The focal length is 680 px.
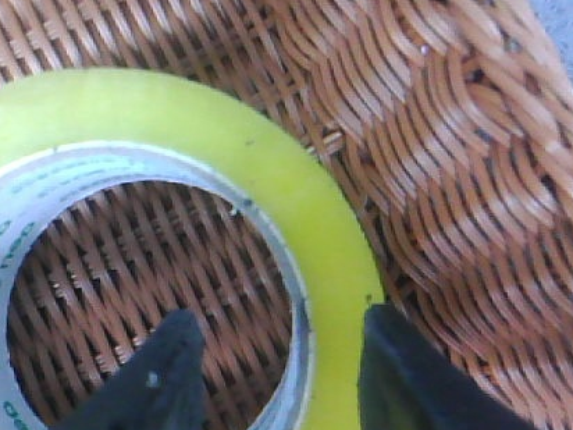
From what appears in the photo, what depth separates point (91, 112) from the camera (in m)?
0.135

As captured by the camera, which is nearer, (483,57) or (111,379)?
(111,379)

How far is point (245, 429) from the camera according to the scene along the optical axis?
0.182 m

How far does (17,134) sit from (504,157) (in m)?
0.099

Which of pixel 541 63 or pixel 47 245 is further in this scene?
pixel 47 245

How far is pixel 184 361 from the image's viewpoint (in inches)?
4.22

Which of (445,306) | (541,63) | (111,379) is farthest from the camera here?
(445,306)

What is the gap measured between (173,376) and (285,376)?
0.196ft

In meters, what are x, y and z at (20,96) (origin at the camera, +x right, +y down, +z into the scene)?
(-0.053, -0.023, 0.135)

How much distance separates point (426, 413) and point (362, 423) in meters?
0.039

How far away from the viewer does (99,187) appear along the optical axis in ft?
0.588

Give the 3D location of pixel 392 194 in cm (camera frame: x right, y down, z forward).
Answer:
(2.7, -0.5, 17.7)

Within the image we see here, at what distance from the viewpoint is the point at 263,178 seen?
135 millimetres

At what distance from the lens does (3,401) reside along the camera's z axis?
168 mm

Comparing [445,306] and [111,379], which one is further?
[445,306]

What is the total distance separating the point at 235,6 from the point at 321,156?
4.9cm

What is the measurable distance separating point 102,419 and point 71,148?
7.1cm

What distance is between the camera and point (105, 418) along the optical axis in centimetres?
7.9

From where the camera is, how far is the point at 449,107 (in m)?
0.150

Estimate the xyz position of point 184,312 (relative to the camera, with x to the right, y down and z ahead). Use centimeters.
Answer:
(-1.8, 1.7, 12.0)

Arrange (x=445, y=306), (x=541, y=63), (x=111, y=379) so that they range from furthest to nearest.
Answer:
(x=445, y=306) → (x=541, y=63) → (x=111, y=379)

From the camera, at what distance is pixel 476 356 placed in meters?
0.176
